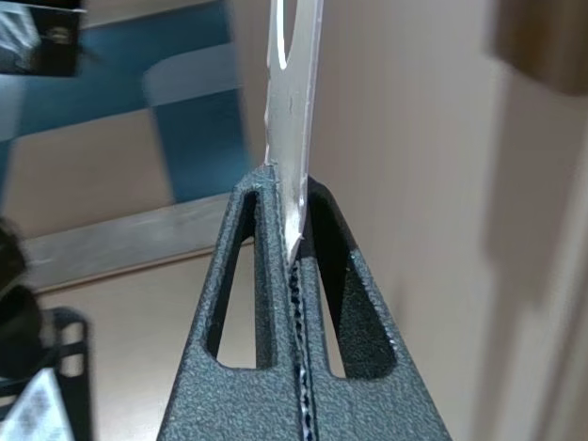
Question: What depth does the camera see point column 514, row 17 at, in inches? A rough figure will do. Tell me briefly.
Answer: The camera sees point column 514, row 17 at a depth of 13 in.

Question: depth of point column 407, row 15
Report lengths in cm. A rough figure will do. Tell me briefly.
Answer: The range from the camera to point column 407, row 15 is 49 cm.

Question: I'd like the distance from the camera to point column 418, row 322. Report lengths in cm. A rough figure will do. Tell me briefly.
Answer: The depth of point column 418, row 322 is 66 cm.

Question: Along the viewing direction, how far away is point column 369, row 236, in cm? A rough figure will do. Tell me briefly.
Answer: Seen from the camera, point column 369, row 236 lies at a depth of 72 cm.

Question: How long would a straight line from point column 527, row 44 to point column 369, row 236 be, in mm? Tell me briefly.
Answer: The distance separating point column 527, row 44 and point column 369, row 236 is roughly 404 mm.

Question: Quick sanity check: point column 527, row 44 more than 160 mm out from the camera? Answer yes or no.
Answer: Yes

